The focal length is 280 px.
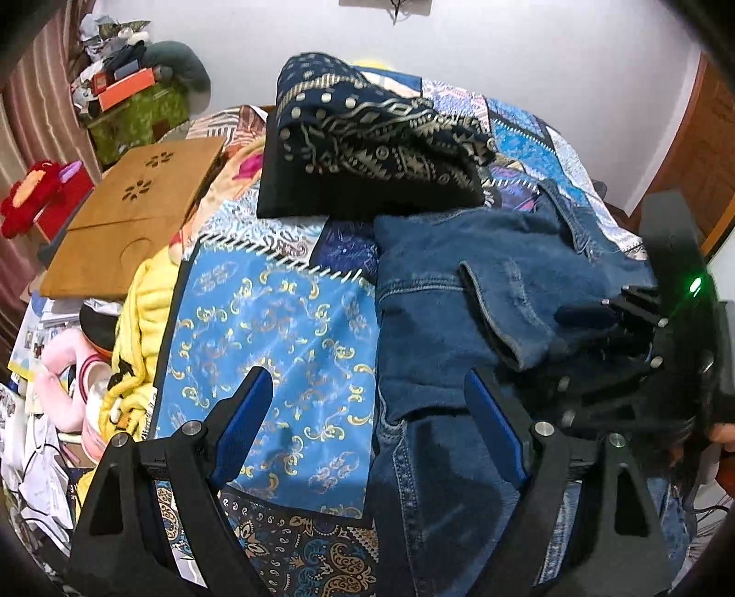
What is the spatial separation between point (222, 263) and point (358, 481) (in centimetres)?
20.4

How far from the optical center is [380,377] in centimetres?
21.2

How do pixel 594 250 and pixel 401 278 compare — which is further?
pixel 594 250

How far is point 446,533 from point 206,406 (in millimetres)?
188

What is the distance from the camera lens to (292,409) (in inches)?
7.51

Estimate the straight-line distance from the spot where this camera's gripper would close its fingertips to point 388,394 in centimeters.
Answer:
7.1

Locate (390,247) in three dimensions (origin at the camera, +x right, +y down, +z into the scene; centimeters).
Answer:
(2.0, -4.6, 26.1)

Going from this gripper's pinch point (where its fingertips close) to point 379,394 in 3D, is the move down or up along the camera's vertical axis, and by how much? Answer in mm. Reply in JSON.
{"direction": "down", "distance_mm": 40}

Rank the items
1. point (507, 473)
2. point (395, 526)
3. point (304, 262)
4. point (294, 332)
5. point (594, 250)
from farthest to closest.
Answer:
point (594, 250)
point (304, 262)
point (294, 332)
point (395, 526)
point (507, 473)

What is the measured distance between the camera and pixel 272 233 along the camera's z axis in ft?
0.818

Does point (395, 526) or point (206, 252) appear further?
point (206, 252)

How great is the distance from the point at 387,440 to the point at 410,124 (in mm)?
238

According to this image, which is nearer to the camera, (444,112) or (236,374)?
(236,374)

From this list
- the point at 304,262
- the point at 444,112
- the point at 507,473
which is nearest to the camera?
the point at 507,473

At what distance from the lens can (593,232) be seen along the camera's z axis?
12.01 inches

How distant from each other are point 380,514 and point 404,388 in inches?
3.56

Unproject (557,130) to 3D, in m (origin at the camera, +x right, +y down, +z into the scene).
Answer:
(1.111, -0.975, 1.163)

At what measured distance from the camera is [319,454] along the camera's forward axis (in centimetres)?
18.0

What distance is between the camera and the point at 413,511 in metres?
0.132

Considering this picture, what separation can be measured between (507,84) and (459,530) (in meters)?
1.656

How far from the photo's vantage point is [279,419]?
0.605 ft

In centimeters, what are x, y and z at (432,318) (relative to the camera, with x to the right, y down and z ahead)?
(4.7, 1.6, 20.7)

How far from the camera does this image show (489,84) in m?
1.032

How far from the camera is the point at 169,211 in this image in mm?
394

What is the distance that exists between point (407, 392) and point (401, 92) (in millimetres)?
613

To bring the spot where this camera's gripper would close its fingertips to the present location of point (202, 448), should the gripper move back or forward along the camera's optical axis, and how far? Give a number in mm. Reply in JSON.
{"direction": "back", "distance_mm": 67}

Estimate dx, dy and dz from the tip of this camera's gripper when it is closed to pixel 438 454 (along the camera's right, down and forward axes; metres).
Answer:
(0.042, 0.060, 0.017)
